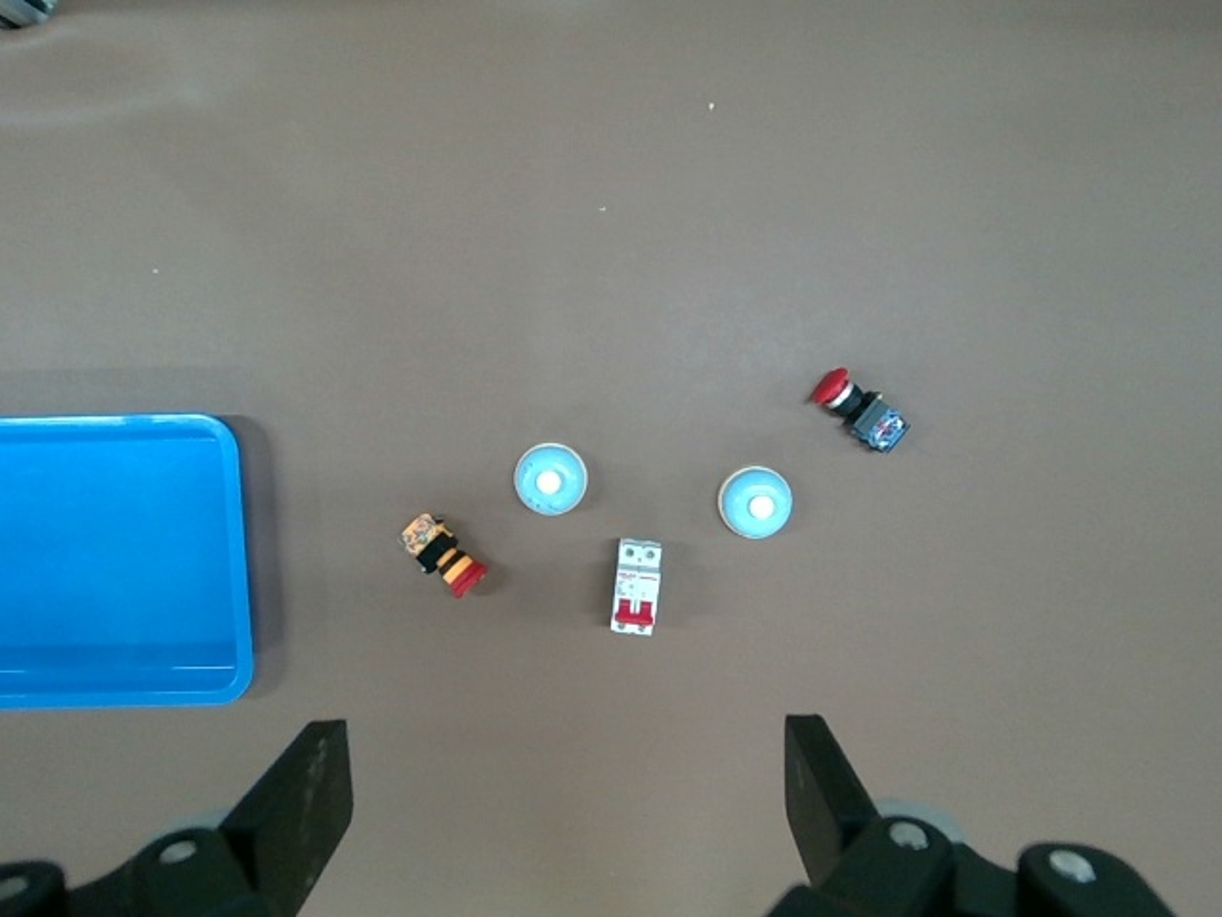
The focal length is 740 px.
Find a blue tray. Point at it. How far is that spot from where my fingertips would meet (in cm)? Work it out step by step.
Where the fingertips would meet: pixel (566, 730), depth ≈ 16.4 cm
Blue tray: pixel (125, 597), depth ≈ 68.3 cm
Ahead = object depth − fingertip depth = 68.3 − 16.4 = 51.9 cm
Right of the fingertips ≈ -44.7 cm
Down from the fingertips ≈ 6.7 cm
Total distance = √(ahead² + right² + down²) = √(51.9² + (-44.7)² + 6.7²) = 68.8 cm
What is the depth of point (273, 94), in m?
0.645
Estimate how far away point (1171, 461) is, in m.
0.650
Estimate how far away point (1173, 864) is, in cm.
68.1
